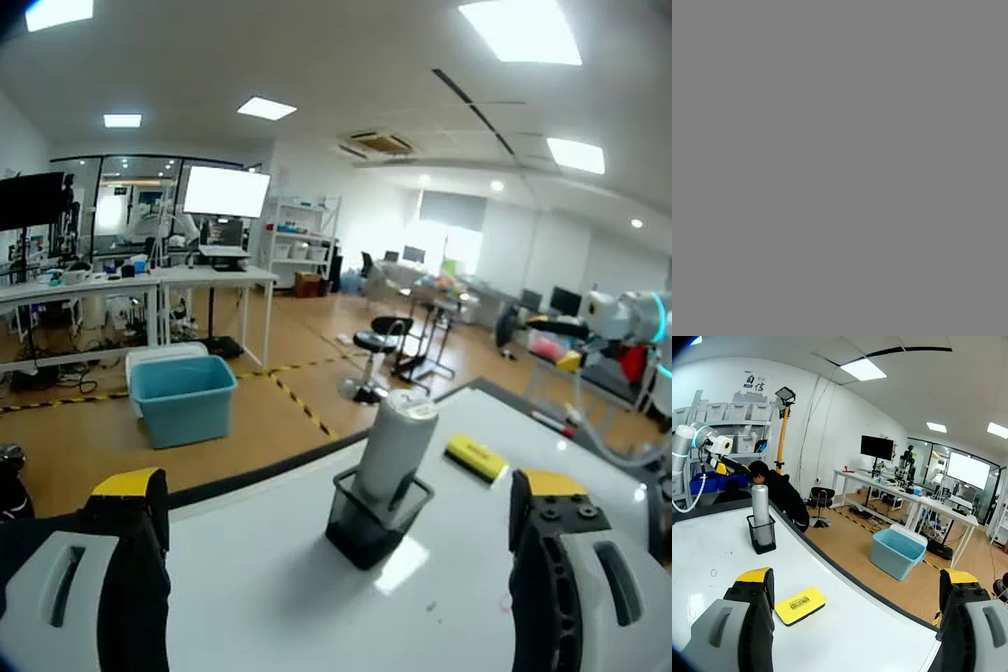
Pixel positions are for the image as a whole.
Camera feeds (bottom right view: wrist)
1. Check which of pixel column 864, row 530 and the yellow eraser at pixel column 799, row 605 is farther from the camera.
pixel column 864, row 530
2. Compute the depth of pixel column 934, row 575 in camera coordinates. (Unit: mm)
1318 millimeters
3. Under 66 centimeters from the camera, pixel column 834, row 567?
yes
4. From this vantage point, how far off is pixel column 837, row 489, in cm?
352.5 centimeters
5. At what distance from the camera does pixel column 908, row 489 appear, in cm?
177.3 centimeters
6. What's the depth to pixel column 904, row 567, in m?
1.207 meters
